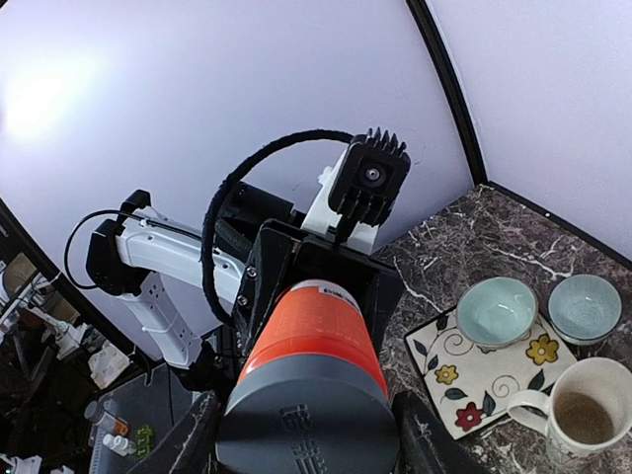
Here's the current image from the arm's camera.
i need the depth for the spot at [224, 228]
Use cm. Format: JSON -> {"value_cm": 29.5}
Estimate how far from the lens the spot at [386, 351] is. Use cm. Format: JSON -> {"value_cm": 54.1}
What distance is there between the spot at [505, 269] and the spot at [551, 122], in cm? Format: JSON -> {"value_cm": 27.6}
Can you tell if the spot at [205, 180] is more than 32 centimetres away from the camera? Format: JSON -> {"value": true}
